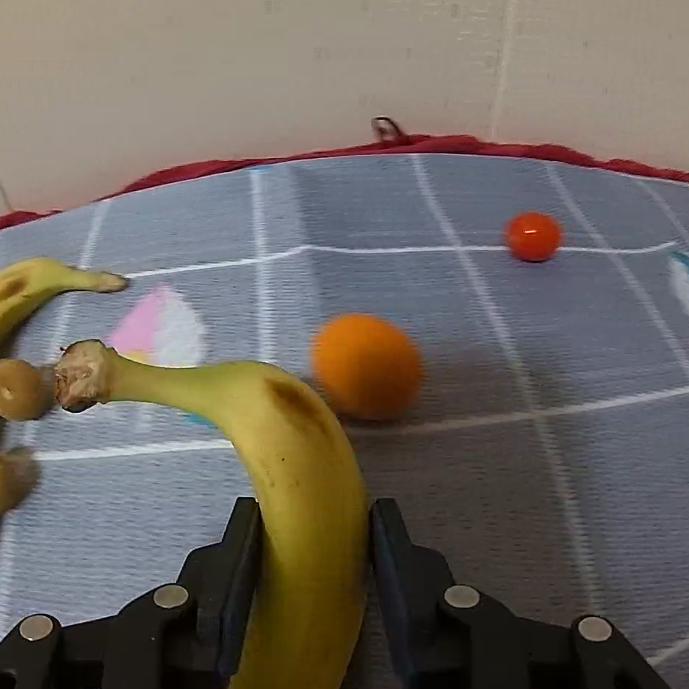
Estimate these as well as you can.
(1) How far do you reckon the small orange fruit at (366, 365) is from the red tomato at (534, 236)? Roughly is fine.
Solution: ~13 cm
(2) What does the small orange fruit at (366, 365) measure across? Roughly is fine.
Solution: Just about 4 cm.
(3) Work out how far the small brown fruit at (15, 388) is from the camera's viewpoint. Roughly is fine.
Solution: Somewhere near 16 cm.
(4) If you measured from the camera, would the small orange fruit at (366, 365) or the red tomato at (534, 236) be closer?
Solution: Pretty sure it's the small orange fruit.
